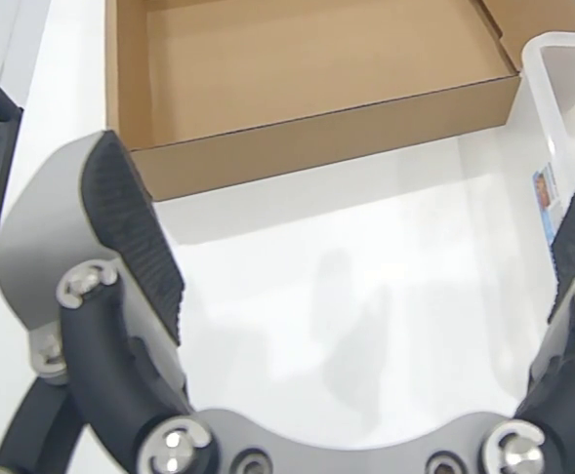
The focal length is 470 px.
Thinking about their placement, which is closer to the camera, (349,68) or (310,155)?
(310,155)

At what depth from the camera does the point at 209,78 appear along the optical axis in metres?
0.362

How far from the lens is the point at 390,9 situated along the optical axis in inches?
15.12

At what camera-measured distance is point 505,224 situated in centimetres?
31.1

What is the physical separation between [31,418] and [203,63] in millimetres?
327

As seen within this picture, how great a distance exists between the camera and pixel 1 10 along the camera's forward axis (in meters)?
1.276

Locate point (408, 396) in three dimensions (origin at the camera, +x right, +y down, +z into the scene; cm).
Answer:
(6.8, 8.9, 27.7)

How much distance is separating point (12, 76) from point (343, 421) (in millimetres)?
1284

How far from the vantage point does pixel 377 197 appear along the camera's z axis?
0.321m

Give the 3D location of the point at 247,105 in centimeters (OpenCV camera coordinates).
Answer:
(-3.1, -10.0, 35.1)

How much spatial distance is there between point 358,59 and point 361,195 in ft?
0.407

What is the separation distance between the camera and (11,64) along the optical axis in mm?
1199

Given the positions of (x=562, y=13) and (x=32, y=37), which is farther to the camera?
(x=32, y=37)

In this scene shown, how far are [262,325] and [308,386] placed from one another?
0.143ft

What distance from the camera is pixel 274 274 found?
1.001ft

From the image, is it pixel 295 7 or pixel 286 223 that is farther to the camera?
pixel 295 7

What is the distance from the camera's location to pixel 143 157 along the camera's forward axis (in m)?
0.276
